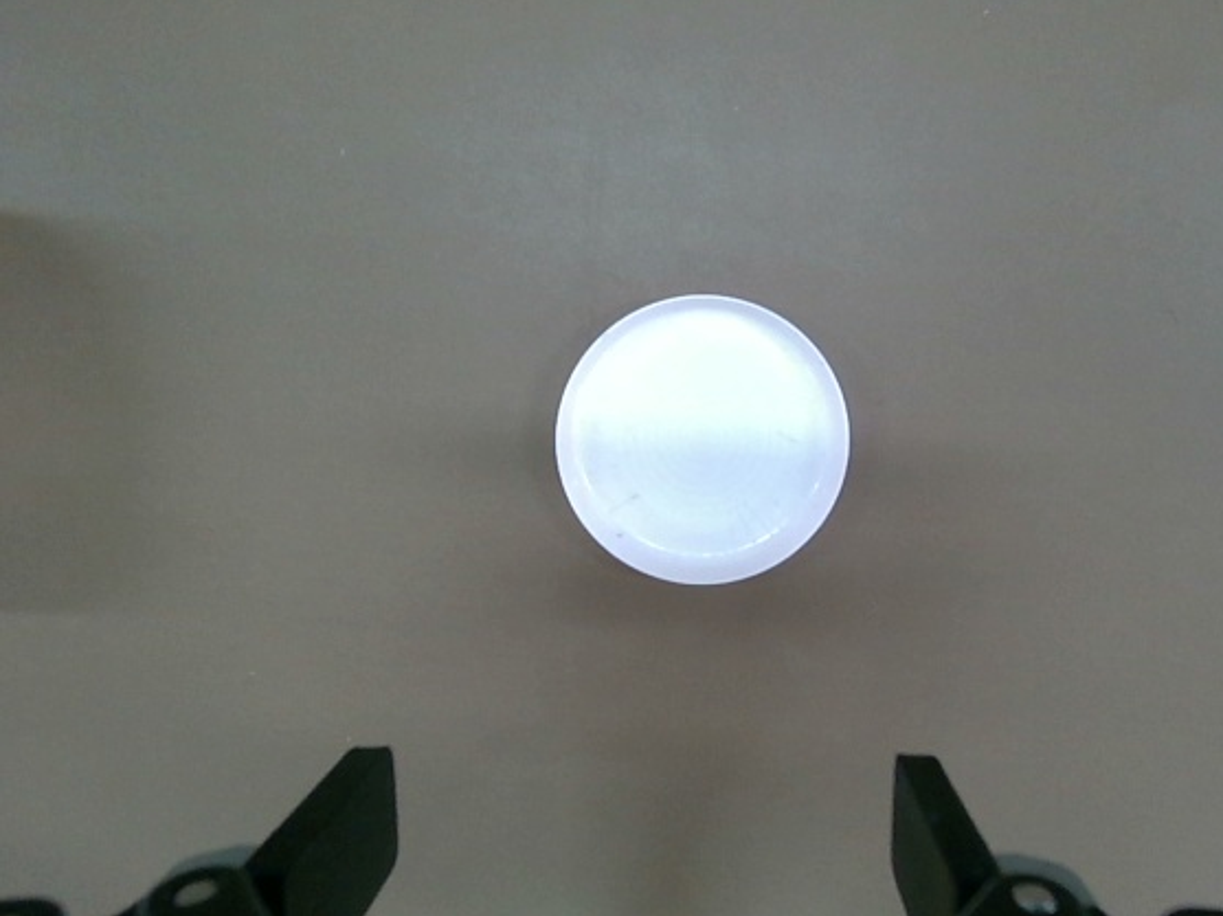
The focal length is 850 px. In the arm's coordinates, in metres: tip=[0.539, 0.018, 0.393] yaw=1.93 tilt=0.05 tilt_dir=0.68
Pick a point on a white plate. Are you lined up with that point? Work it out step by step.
White plate: pixel (699, 422)
Where the gripper would land: (675, 457)
Offset right in the image: about 0.016 m
Offset up in the image: about 0.023 m
Image right, in the arm's axes = (cos(yaw), sin(yaw)) = (cos(1.93), sin(1.93)) = (-0.352, 0.936)
Image up, in the arm's axes = (-sin(yaw), cos(yaw)) = (-0.936, -0.352)
Move = offset right * image right + offset up * image up = 0.016 * (-0.352, 0.936) + 0.023 * (-0.936, -0.352) = (-0.027, 0.007) m
Target = tip + move = (0.539, 0.018) + (-0.027, 0.007) = (0.512, 0.025) m
Length of the move = sqrt((-0.027)^2 + 0.007^2) = 0.028 m
Lined up (within 0.02 m)? 0.028 >= 0.02, so no
